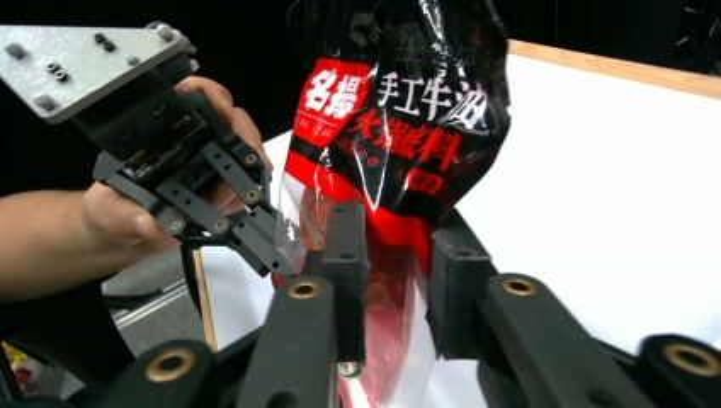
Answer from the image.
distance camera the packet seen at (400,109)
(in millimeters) 94 millimeters
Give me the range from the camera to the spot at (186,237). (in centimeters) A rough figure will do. 18 centimeters
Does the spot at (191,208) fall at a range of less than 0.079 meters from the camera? No
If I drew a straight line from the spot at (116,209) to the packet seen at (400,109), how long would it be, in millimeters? 166 millimeters
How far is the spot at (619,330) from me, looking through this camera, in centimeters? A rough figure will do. 22 centimeters
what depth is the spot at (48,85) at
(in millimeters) 150 millimeters
